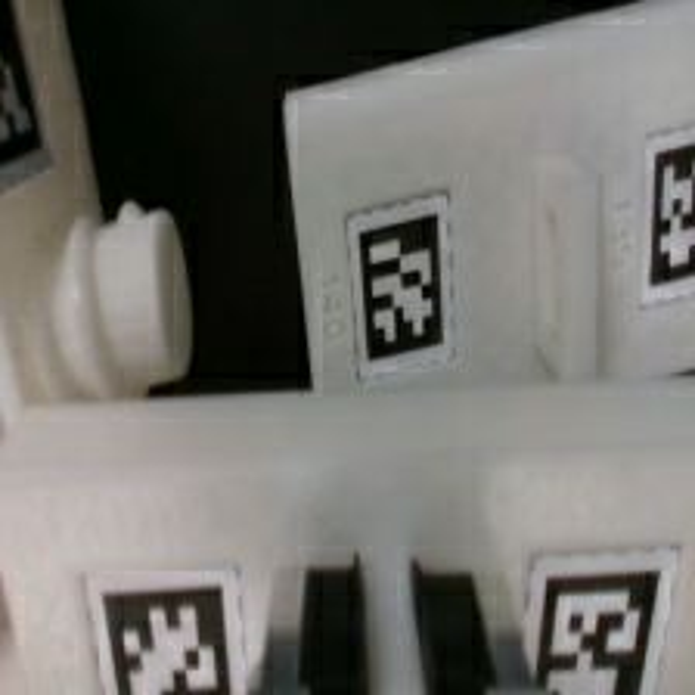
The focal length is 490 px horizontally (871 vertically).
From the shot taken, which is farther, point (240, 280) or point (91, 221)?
point (240, 280)

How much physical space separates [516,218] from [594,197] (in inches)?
0.81

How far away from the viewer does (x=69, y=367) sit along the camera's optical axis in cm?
9.3

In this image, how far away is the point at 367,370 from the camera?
5.05 inches

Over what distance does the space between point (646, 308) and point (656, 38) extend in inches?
1.50

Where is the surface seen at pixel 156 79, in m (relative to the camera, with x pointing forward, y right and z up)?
(0.122, -0.048, 0.037)

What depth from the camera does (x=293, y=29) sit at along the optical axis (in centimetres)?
12.1

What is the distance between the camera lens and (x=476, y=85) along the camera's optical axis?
0.12 metres

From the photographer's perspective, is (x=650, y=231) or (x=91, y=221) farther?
(x=650, y=231)

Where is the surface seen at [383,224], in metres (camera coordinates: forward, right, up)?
(0.121, 0.008, 0.016)

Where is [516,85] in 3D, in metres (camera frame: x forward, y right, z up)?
(0.117, 0.039, 0.034)

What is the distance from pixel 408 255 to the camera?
0.402ft

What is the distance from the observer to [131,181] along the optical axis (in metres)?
0.13

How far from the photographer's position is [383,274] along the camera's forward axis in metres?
0.12

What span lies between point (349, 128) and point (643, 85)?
7.1 cm

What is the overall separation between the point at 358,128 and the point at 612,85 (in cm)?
6.1

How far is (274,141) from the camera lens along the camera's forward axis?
12.6cm

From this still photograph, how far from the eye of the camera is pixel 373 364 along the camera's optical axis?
12.8cm

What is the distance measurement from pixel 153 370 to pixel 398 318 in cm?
5.9

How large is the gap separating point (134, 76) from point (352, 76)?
5.4 centimetres

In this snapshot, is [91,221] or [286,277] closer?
[91,221]
